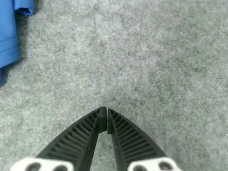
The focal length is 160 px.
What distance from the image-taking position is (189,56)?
144 millimetres

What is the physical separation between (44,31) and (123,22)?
0.072 meters

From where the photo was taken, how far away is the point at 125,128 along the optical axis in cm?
10.4

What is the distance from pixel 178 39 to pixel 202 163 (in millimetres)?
107

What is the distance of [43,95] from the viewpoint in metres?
0.139

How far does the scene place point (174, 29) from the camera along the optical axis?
14.7cm

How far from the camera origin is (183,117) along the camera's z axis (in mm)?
137

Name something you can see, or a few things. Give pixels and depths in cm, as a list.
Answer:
- blue shirt (8,35): 13.0 cm

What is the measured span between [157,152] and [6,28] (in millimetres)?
144

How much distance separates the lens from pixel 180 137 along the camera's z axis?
13.3cm

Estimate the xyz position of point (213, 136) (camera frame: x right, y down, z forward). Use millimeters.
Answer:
(80, 42, 134)

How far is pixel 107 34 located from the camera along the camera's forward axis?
0.478 ft

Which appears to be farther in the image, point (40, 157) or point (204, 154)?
point (204, 154)

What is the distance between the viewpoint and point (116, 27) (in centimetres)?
14.6

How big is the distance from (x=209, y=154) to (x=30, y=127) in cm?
15.0

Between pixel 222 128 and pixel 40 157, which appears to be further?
pixel 222 128

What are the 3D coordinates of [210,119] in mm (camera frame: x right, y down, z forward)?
(79, 29, 137)
